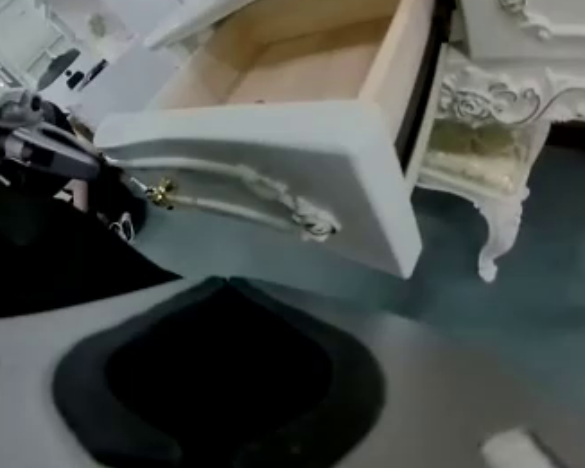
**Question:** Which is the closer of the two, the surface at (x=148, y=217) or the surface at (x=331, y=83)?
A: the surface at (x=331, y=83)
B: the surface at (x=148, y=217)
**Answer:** A

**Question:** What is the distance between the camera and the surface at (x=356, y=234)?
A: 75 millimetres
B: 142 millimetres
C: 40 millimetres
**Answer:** B

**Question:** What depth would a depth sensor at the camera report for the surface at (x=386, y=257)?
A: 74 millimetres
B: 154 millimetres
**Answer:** B

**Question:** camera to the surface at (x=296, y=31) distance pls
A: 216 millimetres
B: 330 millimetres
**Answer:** B

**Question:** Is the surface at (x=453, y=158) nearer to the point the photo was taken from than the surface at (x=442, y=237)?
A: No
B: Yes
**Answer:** B

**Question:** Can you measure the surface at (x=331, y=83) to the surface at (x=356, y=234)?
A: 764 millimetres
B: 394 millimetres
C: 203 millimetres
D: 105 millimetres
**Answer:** C

